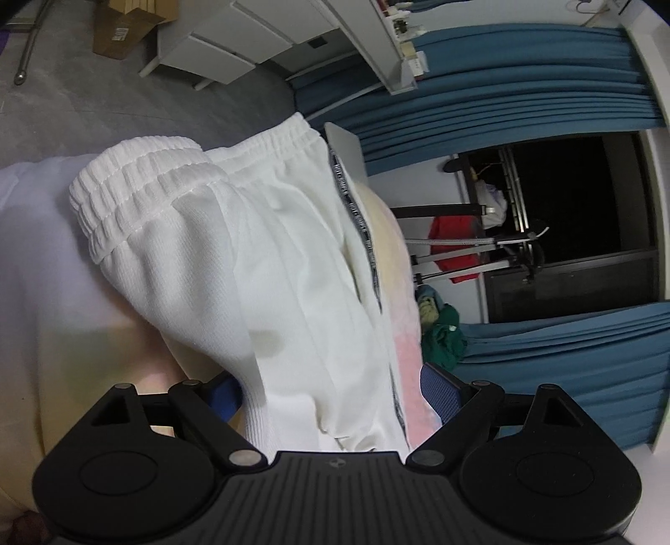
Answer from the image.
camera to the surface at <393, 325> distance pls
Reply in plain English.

That's 644 mm.

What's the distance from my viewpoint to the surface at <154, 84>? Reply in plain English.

Approximately 877 mm.

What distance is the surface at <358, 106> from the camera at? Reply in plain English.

Depth: 1829 mm.

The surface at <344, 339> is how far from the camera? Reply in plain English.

It's about 367 mm away.

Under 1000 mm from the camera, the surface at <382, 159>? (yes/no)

No

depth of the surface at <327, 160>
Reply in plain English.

It's 379 mm away.

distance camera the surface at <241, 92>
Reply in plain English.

Approximately 1383 mm.

